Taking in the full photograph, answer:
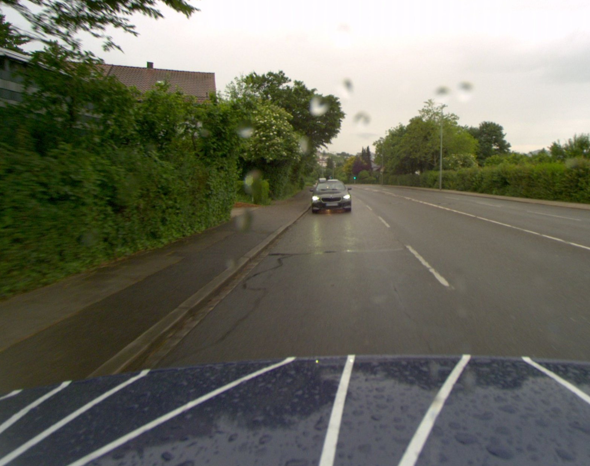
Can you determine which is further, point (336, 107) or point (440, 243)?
point (336, 107)

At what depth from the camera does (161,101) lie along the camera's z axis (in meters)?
9.26

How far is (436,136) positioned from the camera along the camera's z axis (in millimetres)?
44511

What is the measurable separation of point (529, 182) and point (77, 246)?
1006 inches

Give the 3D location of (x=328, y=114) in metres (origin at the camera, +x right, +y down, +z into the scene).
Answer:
(3.08, -10.68, 29.71)

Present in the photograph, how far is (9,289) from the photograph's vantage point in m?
4.91

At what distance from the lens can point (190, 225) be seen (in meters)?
9.31

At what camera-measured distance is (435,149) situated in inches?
1904

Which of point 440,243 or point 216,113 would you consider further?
point 216,113

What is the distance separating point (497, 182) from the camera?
2602cm

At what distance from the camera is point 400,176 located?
63058 millimetres

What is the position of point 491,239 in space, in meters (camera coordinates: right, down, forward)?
(4.67, 0.19, 7.51)

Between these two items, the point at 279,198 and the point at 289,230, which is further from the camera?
the point at 279,198

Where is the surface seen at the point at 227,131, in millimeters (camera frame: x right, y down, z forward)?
(-1862, -2928, 9913)

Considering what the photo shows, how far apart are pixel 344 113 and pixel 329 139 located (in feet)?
9.37

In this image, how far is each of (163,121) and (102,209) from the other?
5.18 metres

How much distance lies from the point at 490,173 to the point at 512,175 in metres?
3.03

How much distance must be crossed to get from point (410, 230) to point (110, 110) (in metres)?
7.60

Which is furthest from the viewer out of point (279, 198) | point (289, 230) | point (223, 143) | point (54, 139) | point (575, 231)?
point (279, 198)

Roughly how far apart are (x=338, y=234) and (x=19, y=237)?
23.4 feet

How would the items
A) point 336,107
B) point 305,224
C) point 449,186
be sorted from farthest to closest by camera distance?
point 449,186
point 336,107
point 305,224

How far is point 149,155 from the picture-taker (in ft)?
31.6

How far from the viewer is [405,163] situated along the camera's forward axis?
61.8 metres
